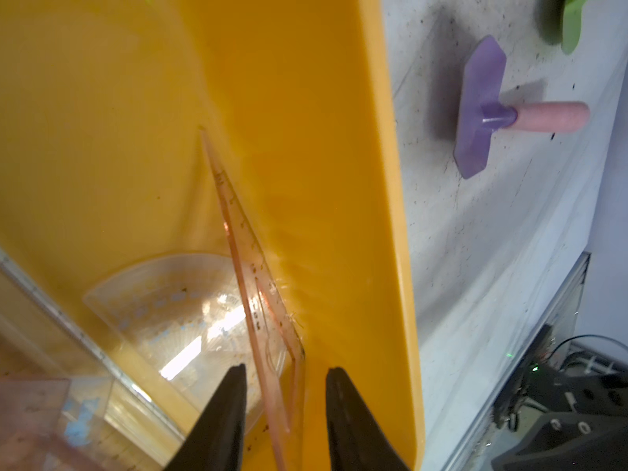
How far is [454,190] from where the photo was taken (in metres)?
0.218

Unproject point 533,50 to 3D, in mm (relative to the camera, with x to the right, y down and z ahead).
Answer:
(184, -147, 240)

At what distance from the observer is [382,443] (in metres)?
0.065

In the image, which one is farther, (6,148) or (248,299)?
(248,299)

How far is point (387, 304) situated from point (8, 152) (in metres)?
0.111

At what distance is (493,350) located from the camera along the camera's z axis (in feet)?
1.271

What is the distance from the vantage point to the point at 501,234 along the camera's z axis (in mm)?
299

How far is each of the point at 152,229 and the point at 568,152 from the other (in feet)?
1.602

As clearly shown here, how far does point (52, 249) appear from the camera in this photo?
0.072 metres

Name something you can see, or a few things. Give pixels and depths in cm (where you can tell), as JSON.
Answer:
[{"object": "pinkish see-through triangular ruler", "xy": [258, 285]}, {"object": "shallow yellow plastic storage box", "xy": [388, 204], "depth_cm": 6.6}]

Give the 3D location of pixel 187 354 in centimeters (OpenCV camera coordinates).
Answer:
(-5.4, 4.7, 10.8)

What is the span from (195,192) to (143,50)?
0.141ft

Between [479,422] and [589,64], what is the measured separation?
18.42 inches

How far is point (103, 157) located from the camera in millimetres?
75

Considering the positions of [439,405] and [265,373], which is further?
[439,405]

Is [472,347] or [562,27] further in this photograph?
[472,347]

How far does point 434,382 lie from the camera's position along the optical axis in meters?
0.291

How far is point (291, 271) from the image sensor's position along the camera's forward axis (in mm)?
116
